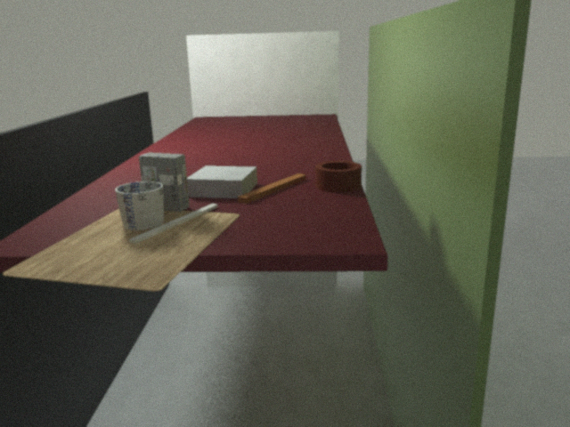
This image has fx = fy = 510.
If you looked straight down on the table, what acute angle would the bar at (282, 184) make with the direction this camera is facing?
36 deg
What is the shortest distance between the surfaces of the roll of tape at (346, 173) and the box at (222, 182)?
13.9 cm
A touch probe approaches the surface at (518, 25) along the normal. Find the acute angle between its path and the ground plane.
0 deg
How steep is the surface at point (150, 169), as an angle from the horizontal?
90 deg
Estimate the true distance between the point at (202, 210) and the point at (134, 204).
14.5 cm
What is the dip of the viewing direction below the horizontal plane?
18 deg
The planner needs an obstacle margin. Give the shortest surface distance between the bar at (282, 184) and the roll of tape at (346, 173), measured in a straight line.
4.6 cm
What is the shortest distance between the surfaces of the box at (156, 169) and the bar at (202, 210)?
3.4 cm
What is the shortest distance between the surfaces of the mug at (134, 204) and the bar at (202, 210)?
1.4 cm
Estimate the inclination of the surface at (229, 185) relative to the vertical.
1 deg
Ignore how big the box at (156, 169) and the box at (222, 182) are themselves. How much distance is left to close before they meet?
6.6 cm
